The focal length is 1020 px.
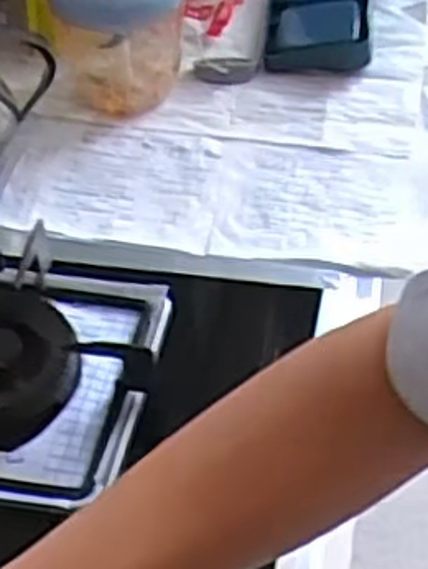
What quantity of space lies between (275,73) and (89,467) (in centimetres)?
50.3

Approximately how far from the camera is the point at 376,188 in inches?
36.15

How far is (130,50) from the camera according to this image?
0.989 m

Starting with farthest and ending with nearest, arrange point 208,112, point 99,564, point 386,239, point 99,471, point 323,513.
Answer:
1. point 208,112
2. point 386,239
3. point 99,471
4. point 323,513
5. point 99,564

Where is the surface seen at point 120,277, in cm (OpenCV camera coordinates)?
(-7.5, -0.6, 83.1)

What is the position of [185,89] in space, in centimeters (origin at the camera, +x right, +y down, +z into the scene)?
(-2.8, -19.3, 101.1)

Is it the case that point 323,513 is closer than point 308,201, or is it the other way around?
point 323,513

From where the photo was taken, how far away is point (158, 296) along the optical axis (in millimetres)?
810

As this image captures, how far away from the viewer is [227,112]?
998 millimetres

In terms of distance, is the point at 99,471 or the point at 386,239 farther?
the point at 386,239

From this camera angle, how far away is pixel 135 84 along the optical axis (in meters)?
0.998

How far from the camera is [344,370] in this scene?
1.347ft

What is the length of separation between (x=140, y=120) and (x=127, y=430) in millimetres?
373

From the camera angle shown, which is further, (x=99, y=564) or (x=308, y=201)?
(x=308, y=201)

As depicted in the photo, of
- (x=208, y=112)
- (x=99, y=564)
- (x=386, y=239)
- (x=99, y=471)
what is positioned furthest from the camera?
(x=208, y=112)

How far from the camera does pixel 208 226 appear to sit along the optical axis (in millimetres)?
885

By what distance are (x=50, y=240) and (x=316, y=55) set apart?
14.57 inches

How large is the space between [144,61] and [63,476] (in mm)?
461

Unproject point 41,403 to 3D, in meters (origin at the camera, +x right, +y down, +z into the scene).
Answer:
(-0.119, 0.083, 0.712)

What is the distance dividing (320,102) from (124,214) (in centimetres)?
24.3

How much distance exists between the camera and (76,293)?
0.803m

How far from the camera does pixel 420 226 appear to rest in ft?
2.914
